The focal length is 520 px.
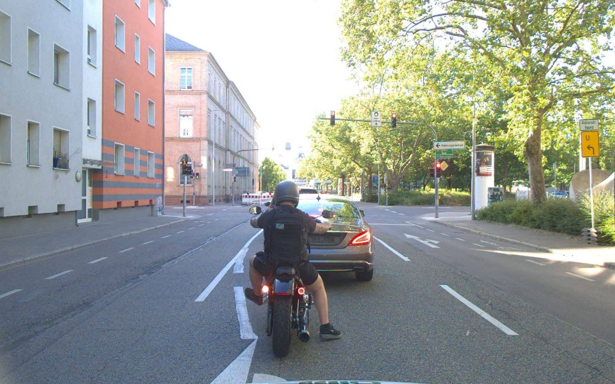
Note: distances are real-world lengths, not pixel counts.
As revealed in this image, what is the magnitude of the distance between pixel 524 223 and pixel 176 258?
14.7 meters

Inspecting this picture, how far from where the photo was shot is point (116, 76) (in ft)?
76.4

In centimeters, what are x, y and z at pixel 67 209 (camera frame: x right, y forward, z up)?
(-874, 1845, -68)

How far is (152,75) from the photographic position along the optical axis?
94.7 feet

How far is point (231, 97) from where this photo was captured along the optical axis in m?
63.3

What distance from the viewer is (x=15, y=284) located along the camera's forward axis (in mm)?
8860

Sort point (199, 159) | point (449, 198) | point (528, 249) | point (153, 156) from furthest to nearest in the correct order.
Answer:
1. point (449, 198)
2. point (199, 159)
3. point (153, 156)
4. point (528, 249)

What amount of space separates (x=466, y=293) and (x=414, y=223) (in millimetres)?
17506

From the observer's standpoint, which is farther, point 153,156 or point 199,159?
point 199,159

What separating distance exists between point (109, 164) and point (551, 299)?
1796cm

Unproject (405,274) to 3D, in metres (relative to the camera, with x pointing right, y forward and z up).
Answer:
(1.71, 9.54, -1.51)

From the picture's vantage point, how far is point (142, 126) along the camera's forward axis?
89.1 feet

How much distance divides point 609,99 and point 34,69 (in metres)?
21.2

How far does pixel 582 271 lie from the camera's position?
10.5 meters

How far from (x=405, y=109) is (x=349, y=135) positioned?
20.3m

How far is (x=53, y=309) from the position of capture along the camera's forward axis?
6933 mm

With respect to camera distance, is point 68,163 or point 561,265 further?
point 68,163

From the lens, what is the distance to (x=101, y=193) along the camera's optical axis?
71.8ft

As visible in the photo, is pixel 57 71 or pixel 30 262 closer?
pixel 30 262

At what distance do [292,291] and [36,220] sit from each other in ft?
49.4

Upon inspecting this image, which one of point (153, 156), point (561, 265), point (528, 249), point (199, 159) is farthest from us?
point (199, 159)

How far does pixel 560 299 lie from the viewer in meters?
7.60

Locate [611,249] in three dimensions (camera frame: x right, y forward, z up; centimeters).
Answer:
(777, 1343, -149)
